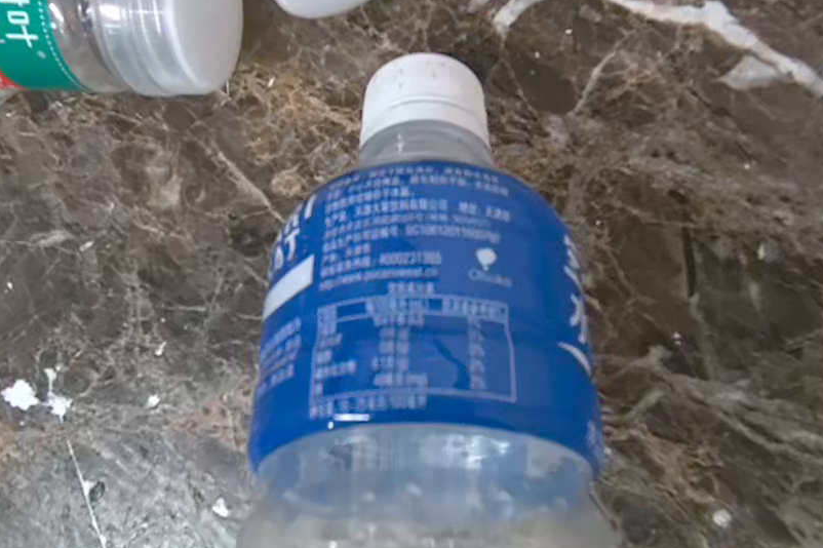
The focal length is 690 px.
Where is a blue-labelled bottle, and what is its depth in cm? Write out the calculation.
Position in the image: (387, 269)
Opposite edges: (251, 451), (600, 451)
Span in the image = 600 - 251 = 349 px
Physical span: about 5.3 cm
Distance = focal length * physical span / span in the image = 690 * 5.3 / 349 = 10.5 cm
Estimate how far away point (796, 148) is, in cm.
17.6
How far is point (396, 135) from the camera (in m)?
0.15
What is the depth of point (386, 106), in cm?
15.6
